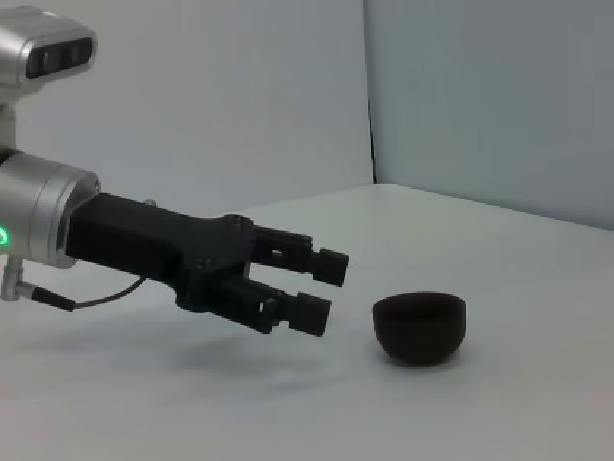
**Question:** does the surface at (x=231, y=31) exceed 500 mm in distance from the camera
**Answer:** Yes

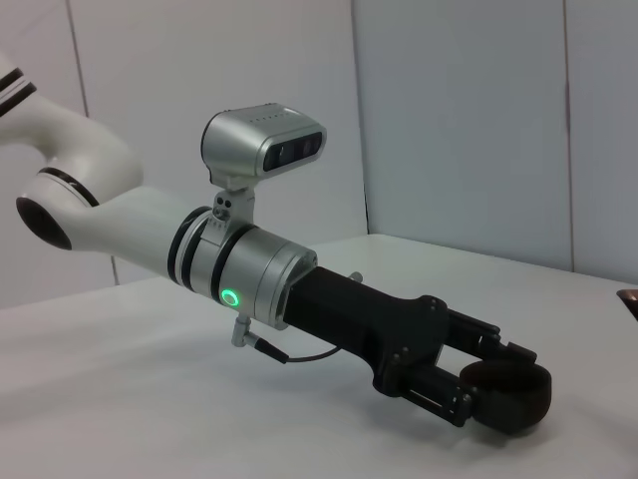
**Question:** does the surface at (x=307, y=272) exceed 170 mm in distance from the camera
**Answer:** Yes

